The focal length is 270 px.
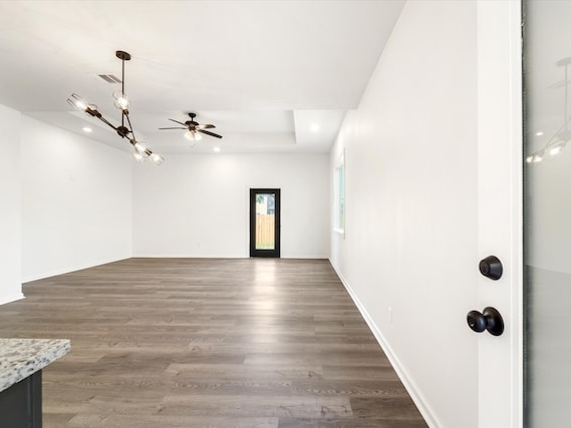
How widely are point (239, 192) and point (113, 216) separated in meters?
3.31

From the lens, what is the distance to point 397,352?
2.02 m

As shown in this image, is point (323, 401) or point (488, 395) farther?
point (323, 401)

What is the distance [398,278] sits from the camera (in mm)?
2007

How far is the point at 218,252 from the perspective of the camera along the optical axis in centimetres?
774

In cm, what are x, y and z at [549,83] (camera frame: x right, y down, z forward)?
(63, -31, 61)

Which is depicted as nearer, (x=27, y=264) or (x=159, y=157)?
(x=159, y=157)

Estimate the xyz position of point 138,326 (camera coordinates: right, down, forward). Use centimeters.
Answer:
(-161, 125, 304)

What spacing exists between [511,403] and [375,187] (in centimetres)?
218

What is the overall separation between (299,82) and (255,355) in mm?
2883

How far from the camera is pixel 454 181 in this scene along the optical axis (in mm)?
1261

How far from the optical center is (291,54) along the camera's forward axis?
2545 mm

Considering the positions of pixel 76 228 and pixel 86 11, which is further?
pixel 76 228

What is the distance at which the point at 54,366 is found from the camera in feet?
7.37

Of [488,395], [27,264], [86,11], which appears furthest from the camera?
[27,264]

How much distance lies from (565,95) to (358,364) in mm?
2179

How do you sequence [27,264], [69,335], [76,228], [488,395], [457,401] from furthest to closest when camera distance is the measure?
[76,228] > [27,264] > [69,335] > [457,401] > [488,395]

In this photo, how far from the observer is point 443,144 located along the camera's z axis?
4.44 ft

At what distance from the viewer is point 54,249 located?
5.62 m

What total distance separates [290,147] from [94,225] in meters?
5.11

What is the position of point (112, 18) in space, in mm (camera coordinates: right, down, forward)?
(-1346, -1535, 2160)

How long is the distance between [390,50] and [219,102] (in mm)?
2319

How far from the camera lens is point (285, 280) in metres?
5.08
